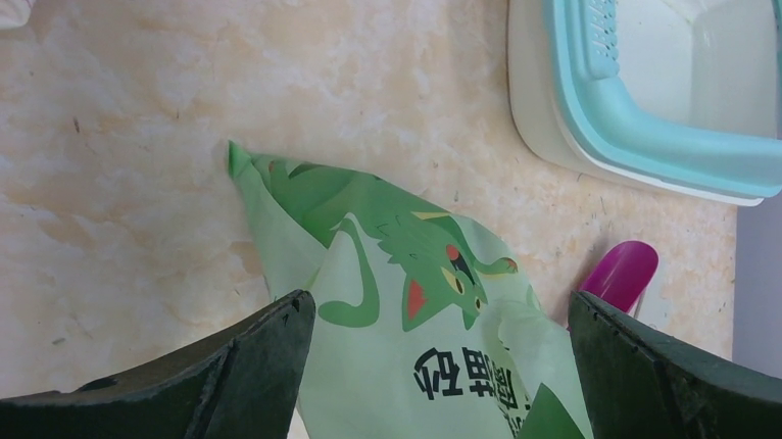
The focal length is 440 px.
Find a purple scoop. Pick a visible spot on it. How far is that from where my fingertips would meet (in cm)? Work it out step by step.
Where the fingertips would meet: pixel (439, 302), depth ≈ 14.9 cm
Purple scoop: pixel (618, 281), depth ≈ 50.8 cm
Ahead = object depth − fingertip depth = 50.8 − 14.9 = 35.9 cm
Right of the fingertips ≈ 20.6 cm
Down from the fingertips ≈ 2.2 cm
Straight-line distance = √(ahead² + right² + down²) = √(35.9² + 20.6² + 2.2²) = 41.4 cm
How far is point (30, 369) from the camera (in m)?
0.259
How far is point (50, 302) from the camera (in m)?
0.264
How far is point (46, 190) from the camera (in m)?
0.263
